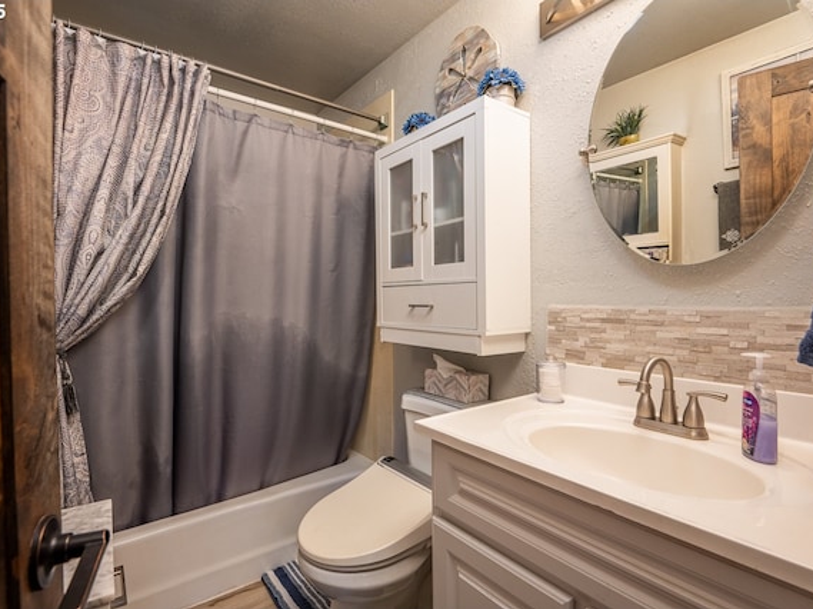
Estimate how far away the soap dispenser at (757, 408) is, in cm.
75.9
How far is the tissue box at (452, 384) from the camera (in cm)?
145.1
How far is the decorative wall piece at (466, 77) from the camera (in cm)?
154.6
